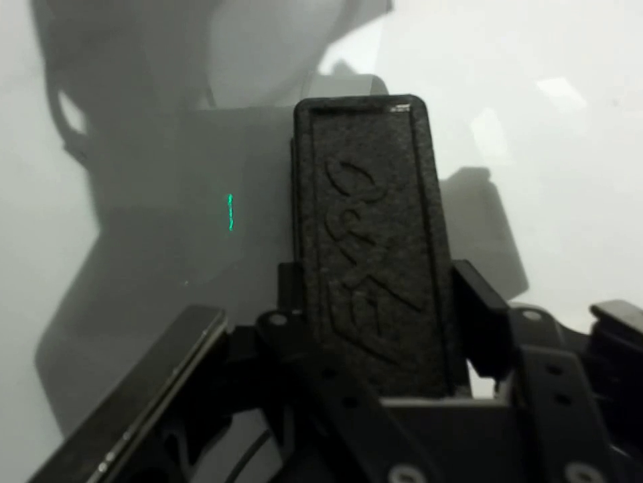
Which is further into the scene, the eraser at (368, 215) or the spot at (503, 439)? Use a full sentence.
Of the eraser at (368, 215) and the spot at (503, 439), the one farther from the camera is the eraser at (368, 215).
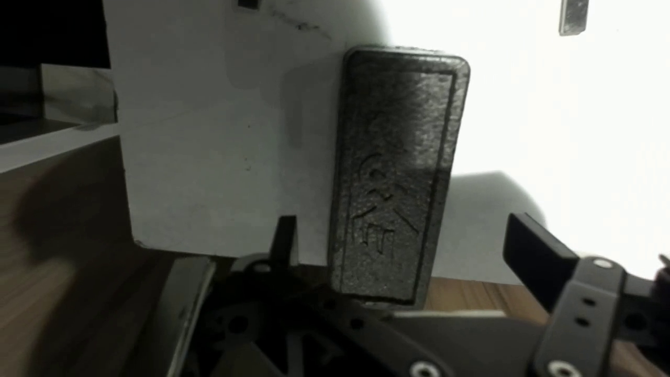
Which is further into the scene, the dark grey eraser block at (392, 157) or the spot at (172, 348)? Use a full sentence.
Of the dark grey eraser block at (392, 157) and the spot at (172, 348), the one farther from the camera is the dark grey eraser block at (392, 157).
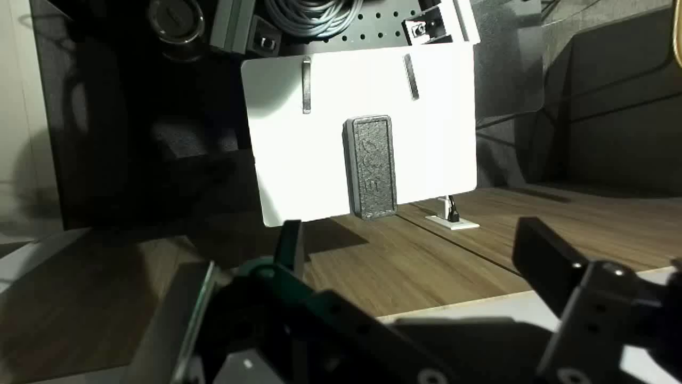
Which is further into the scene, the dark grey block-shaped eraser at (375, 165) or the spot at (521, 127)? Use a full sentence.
Of the dark grey block-shaped eraser at (375, 165) and the spot at (521, 127), the one farther from the camera is the spot at (521, 127).
